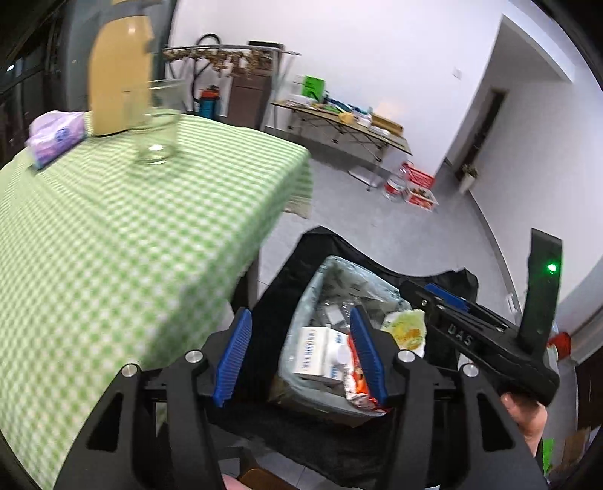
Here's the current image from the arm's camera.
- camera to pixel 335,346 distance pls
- About 29.1 centimetres from the camera.
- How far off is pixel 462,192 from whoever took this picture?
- Roughly 270.9 centimetres from the viewpoint.
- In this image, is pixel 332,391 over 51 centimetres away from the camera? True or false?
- False
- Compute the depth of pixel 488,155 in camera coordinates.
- About 232.9 centimetres.
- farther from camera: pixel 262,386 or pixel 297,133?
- I'd go with pixel 297,133.
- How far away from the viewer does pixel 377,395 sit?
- Around 6.4 centimetres.
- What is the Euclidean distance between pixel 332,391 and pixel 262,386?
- Roughly 15.1 centimetres.
